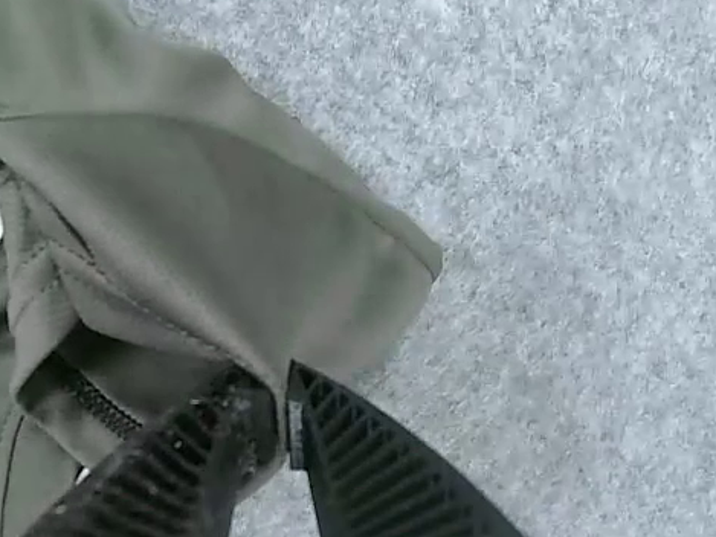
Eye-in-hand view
In this image, the depth of the bare grey worktop at (571, 234) is roughly 263 mm.
The surface at (597, 528) is at a depth of 285 mm.
The surface at (19, 34) and the surface at (556, 336) differ in depth, and the closer of them is the surface at (19, 34).
